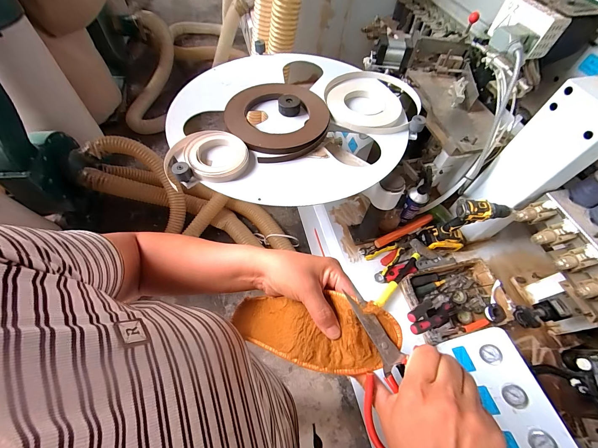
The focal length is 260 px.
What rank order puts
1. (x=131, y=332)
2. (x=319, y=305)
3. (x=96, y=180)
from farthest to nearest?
(x=96, y=180) → (x=319, y=305) → (x=131, y=332)

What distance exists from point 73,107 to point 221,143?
1451 millimetres

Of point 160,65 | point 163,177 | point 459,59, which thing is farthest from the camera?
point 160,65

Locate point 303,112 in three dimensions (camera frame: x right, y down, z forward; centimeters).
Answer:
(1.5, -35.6, 84.2)

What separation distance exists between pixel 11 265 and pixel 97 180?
151.0 cm

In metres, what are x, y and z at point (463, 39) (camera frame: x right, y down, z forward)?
(0.605, -0.678, 0.968)

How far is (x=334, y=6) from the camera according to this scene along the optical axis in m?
1.246

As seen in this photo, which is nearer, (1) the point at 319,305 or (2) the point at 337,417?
(1) the point at 319,305

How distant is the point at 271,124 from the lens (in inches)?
33.05

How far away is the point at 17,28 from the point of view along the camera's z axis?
1.187 meters

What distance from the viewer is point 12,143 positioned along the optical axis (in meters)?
1.108

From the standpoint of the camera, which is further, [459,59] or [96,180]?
[96,180]

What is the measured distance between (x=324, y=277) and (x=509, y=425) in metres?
0.697

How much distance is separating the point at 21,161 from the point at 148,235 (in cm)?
124.8

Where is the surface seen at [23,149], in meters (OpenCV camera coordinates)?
(-1.184, -0.322, 1.134)

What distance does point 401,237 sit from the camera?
3.312 feet

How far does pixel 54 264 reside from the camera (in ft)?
0.726

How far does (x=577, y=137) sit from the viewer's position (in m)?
0.615

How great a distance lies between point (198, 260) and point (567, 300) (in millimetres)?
895

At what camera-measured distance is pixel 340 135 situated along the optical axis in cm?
123.2

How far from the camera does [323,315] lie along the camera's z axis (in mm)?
285

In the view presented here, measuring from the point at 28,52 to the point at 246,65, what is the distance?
1163mm

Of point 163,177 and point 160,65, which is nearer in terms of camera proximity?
point 163,177
